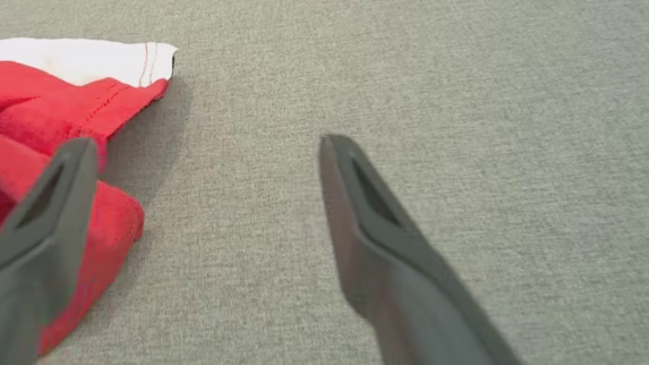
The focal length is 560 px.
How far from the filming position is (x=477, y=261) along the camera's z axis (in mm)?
227

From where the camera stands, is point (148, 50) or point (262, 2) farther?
point (262, 2)

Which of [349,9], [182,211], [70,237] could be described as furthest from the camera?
[349,9]

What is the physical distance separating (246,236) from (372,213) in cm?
14.8

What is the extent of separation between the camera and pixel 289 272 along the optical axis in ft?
0.733

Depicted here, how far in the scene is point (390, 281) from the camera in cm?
8.4

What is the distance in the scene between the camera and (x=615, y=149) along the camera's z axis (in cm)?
26.1

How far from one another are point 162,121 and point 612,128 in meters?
0.200

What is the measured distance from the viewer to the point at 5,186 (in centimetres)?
17.9

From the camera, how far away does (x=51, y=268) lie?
0.253 ft

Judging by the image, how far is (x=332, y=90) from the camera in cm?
29.0

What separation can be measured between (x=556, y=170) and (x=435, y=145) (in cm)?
4.6

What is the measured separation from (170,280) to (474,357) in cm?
16.7

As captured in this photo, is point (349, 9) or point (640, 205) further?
point (349, 9)

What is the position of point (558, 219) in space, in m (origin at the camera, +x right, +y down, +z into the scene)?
(0.086, 0.012, 0.239)

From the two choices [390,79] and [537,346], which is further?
[390,79]

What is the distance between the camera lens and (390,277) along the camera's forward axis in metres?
0.084

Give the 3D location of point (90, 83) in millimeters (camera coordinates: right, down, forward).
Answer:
(-104, -44, 235)

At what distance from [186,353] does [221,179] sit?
78 mm

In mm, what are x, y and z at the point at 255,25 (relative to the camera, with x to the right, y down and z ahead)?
(-40, -95, 335)

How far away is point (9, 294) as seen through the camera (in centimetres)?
6.8

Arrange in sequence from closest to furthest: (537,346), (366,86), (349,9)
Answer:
(537,346) < (366,86) < (349,9)

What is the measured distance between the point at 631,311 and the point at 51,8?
0.381 meters
